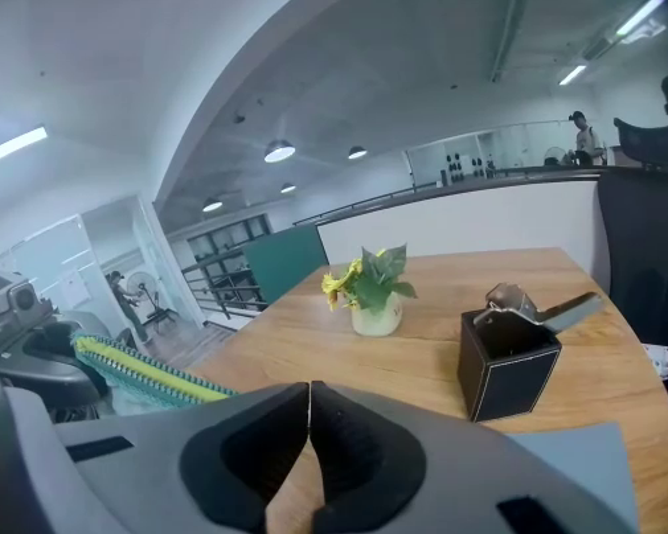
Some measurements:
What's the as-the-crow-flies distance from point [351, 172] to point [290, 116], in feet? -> That's roughly 8ft.
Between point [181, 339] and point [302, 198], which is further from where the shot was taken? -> Point [302, 198] is the more distant one.
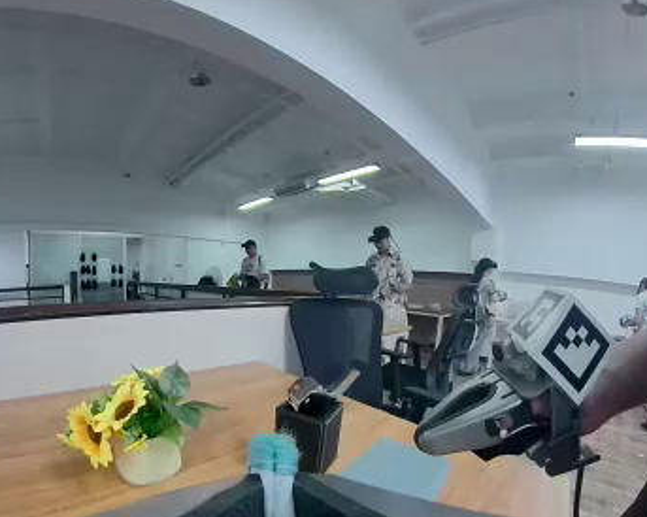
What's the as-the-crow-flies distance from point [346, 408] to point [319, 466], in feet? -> That's roughly 1ft.
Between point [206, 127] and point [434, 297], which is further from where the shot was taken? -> Point [434, 297] is the more distant one.
